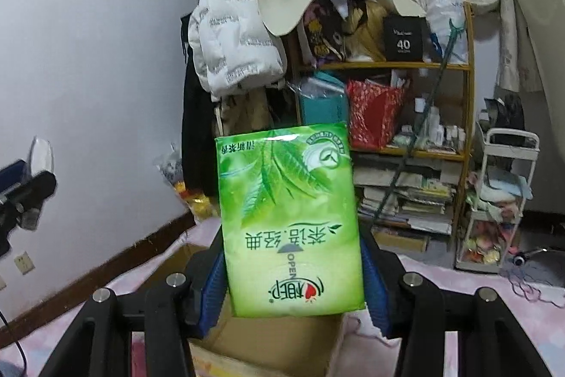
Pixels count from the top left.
Q: Need the closer of the green tissue pack and the white cart to the camera. Reply in plain English.
A: The green tissue pack is closer to the camera.
Q: Grasp planning: width of the green tissue pack? Reply in plain English.
A: Probably around 5.0 centimeters.
Q: Estimate, in the real 3D scene, the distance from the green tissue pack at (287,196) to the white cart at (485,145). Reply in plain English.
A: The distance is about 77.5 centimeters.
